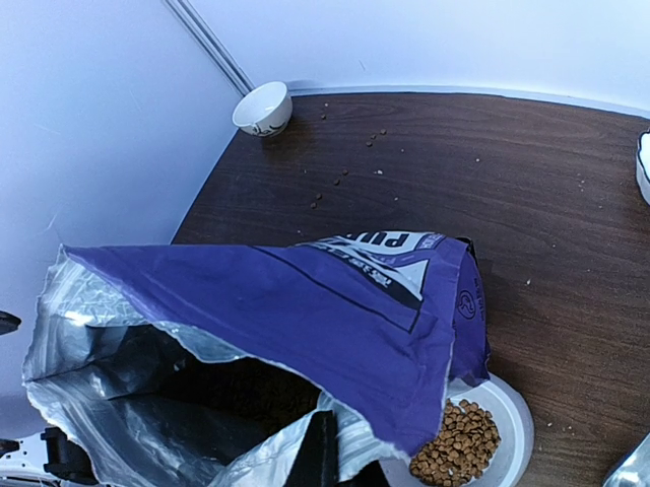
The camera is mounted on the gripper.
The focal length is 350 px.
Farther one, point column 593, row 203 or point column 160, row 225?
[1] point column 593, row 203 [2] point column 160, row 225
2
I want to know how far point column 243, row 93 is from the camera.
[1] 26.0 cm [2] 126.1 cm [3] 44.0 cm [4] 74.5 cm
4
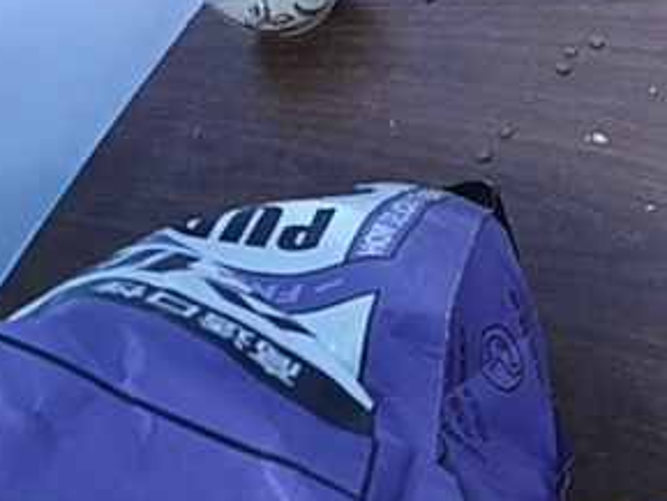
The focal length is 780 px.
Farther one, point column 215, row 125 or point column 88, row 51?
[1] point column 215, row 125 [2] point column 88, row 51
2
I want to know how far point column 585, row 280 is from the camera.
[1] 60.0 cm [2] 97.6 cm [3] 22.6 cm [4] 36.8 cm
4
